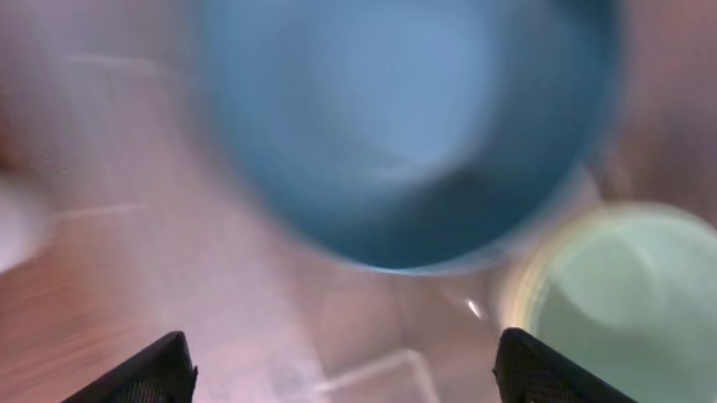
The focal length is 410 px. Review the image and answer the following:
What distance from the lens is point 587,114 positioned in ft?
0.723

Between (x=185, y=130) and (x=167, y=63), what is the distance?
42mm

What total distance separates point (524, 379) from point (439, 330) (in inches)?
7.80

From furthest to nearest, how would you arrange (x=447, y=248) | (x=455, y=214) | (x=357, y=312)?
(x=357, y=312) → (x=455, y=214) → (x=447, y=248)

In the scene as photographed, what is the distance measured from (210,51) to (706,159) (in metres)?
0.333

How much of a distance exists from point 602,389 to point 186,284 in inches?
9.59

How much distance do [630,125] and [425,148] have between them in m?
0.144

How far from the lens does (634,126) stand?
27.7 centimetres

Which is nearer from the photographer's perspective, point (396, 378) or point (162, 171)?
point (162, 171)

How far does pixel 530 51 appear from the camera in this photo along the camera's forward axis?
237 millimetres

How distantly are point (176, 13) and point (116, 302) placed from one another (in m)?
0.184

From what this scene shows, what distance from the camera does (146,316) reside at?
25.6 centimetres

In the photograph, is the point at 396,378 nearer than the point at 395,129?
No

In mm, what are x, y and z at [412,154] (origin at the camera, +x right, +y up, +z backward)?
(33, 28, -252)

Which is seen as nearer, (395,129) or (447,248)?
(447,248)

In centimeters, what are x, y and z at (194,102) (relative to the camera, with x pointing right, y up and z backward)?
(-10.1, 6.1, -25.1)

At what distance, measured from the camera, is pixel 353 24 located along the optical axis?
0.771 feet

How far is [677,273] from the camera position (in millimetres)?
248

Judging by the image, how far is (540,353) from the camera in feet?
0.258

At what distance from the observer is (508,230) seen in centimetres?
21.7

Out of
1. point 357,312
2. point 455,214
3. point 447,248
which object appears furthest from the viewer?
point 357,312

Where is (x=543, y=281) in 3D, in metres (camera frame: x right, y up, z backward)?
(0.123, -0.053, -0.276)

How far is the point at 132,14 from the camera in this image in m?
0.244
